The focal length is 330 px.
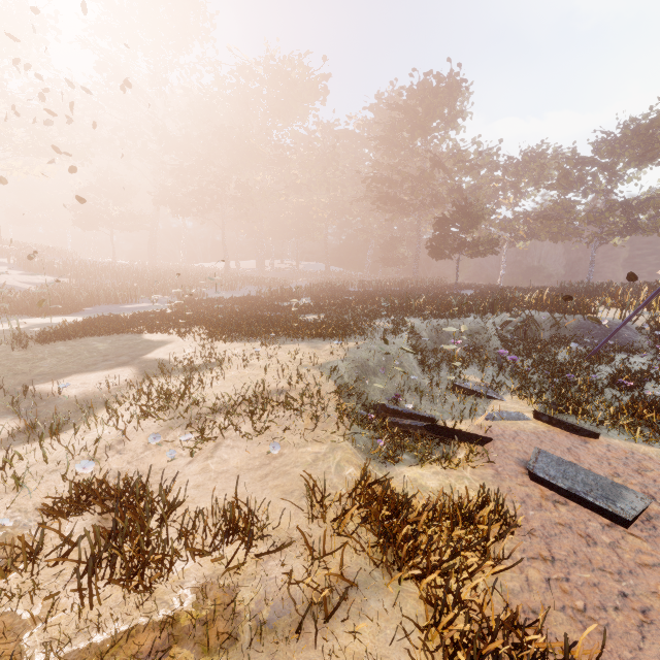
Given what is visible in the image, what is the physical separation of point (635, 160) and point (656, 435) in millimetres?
45063

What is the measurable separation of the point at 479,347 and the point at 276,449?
433 inches

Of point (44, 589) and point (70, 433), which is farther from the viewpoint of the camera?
point (70, 433)

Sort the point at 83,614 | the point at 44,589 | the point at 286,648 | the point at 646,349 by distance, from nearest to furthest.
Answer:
the point at 286,648
the point at 83,614
the point at 44,589
the point at 646,349

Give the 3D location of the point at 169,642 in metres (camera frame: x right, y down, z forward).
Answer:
(-1.37, 2.68, 2.83)

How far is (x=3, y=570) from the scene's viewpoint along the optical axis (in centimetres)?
357

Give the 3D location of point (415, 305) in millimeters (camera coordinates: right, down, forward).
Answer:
(4596, -1309, 17828)

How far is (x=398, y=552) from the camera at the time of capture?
3875 mm

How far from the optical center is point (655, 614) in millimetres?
3303

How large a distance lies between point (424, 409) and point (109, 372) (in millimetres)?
8710

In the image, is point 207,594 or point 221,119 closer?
point 207,594

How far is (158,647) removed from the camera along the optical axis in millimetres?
2797

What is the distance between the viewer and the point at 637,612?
333 cm

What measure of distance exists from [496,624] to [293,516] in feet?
7.91

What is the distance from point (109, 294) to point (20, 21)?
3357 centimetres

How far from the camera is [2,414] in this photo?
7129mm

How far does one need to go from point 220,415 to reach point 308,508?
2.96m

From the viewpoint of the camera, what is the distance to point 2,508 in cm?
437

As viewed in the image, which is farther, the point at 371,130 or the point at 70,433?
the point at 371,130

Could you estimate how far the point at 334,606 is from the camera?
3.13m

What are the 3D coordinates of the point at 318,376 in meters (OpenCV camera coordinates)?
(-0.28, 1.11, 7.79)

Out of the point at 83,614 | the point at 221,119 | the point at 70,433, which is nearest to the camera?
the point at 83,614

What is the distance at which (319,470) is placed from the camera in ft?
17.1
